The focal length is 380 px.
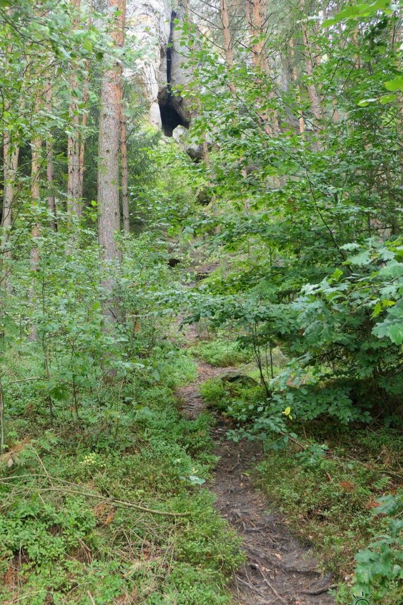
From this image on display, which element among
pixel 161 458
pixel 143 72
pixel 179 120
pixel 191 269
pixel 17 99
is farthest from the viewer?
pixel 179 120

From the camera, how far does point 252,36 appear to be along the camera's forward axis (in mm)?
5822

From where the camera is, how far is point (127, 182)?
612 inches

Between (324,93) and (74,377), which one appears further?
(324,93)

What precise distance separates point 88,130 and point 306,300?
343 cm

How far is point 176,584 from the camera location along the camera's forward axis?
3181 mm

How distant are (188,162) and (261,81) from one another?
1.75 m

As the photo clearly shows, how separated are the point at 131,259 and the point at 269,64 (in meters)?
9.80

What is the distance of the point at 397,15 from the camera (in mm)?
5946

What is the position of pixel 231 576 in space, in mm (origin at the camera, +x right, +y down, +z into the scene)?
(276, 2525, 3483)

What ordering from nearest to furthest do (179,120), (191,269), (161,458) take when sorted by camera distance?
(161,458), (191,269), (179,120)

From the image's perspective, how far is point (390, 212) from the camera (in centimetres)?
572

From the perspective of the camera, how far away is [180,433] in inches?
226

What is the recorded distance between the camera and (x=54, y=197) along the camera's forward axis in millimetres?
13169

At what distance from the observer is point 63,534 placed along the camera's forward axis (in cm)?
344

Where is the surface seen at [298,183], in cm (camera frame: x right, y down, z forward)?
(132, -162, 519)

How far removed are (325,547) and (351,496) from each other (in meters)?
0.74

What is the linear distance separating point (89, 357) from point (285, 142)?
3746mm

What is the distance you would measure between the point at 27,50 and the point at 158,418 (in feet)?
16.1

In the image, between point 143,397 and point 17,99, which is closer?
point 17,99

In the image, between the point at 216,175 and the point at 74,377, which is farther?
the point at 216,175

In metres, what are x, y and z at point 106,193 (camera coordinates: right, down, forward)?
(-1.93, -2.20, 7.68)

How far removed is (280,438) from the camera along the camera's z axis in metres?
4.99
